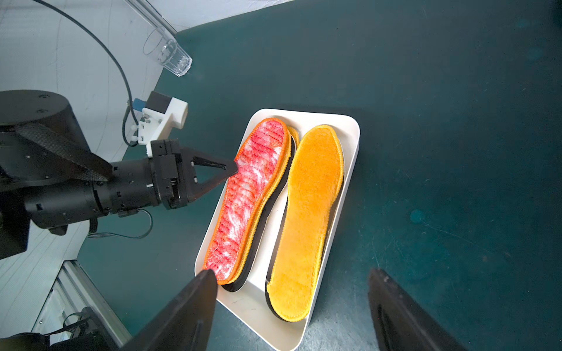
Seen from the wrist camera, the yellow insole at pixel (317, 168) is offset from the fingertips by 4.3cm right.
The fingertips would come level with the yellow insole at pixel (317, 168) after a forward move of 18.3cm.
